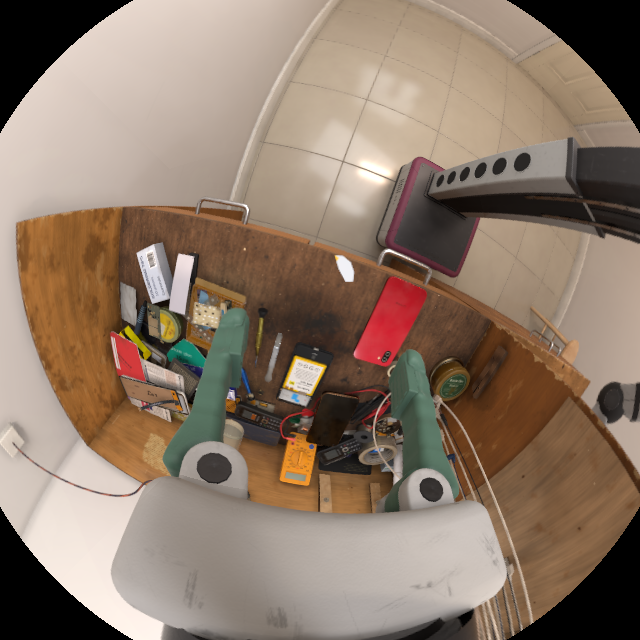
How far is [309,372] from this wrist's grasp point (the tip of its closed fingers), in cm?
28.2

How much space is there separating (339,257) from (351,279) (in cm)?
3.9

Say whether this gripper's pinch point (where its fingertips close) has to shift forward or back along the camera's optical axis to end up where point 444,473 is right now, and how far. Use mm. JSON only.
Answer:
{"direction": "back", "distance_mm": 77}

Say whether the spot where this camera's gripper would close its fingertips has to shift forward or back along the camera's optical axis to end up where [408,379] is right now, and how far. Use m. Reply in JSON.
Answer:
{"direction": "back", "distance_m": 0.027}

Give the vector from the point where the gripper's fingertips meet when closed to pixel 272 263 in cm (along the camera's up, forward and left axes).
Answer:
(10.5, 19.6, 7.6)

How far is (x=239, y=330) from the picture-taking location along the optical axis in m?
0.109

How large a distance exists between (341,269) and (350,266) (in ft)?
0.048

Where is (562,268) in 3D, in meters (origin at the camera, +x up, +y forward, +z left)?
(0.413, 0.987, -1.944)

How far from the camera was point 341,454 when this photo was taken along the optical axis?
0.477 m

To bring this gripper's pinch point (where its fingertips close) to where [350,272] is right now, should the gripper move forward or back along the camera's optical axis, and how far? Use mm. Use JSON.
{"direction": "forward", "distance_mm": 200}

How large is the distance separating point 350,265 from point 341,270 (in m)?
0.016

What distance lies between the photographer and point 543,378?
21.2 cm

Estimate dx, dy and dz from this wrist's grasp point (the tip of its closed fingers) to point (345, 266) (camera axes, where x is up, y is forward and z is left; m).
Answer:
(0.100, 0.196, -0.036)

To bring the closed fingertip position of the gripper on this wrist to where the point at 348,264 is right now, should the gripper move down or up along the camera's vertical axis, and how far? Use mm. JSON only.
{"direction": "up", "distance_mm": 103}

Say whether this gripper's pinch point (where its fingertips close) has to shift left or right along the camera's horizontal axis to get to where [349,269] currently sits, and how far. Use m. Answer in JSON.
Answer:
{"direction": "right", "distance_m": 0.042}

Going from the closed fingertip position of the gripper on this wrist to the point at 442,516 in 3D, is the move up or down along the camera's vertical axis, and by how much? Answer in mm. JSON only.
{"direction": "down", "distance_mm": 28}

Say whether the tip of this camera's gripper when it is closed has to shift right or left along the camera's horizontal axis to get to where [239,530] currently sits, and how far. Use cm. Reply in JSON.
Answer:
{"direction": "left", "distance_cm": 1.7}

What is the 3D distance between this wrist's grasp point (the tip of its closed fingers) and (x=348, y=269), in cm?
22.4

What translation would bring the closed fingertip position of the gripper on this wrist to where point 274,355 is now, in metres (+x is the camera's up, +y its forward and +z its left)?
(-0.045, 0.260, 0.085)

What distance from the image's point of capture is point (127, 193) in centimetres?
30.4
